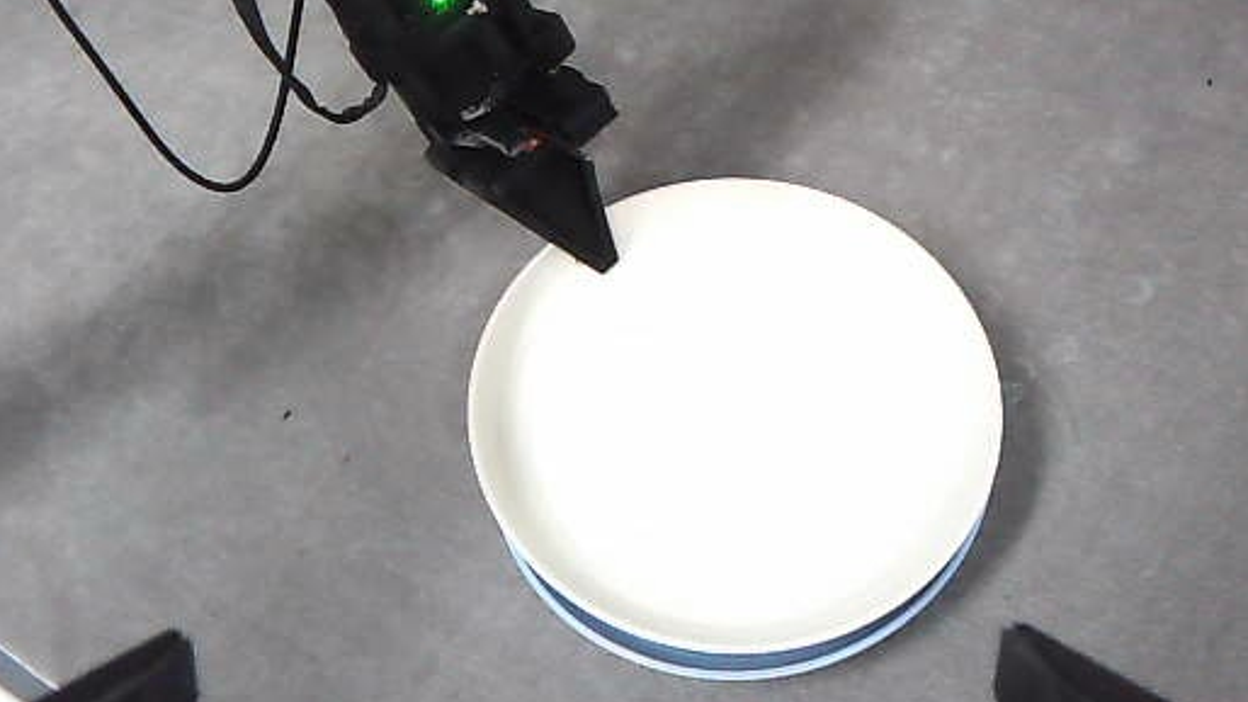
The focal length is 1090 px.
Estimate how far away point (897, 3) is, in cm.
57.5
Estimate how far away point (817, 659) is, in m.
0.395
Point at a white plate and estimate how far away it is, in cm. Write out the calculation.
Position in the image: (734, 433)
Endpoints: (469, 417), (1001, 417)
Size in pixels = 1001 - 469 = 532 px
Actual size ≈ 20.6 cm
Depth = focal length × actual size / size in pixels = 1090 × 20.6 / 532 = 42.2 cm
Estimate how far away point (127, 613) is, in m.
0.482
